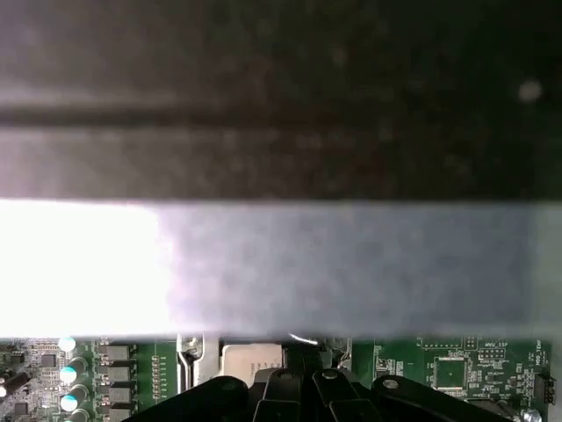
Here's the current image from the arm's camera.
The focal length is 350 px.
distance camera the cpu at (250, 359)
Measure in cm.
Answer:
16.1 cm
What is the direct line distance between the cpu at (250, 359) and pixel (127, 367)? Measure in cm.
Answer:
5.8 cm
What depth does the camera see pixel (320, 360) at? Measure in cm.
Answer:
14.9 cm
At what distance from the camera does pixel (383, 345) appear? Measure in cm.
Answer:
17.0 cm
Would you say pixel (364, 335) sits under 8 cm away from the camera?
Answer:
No
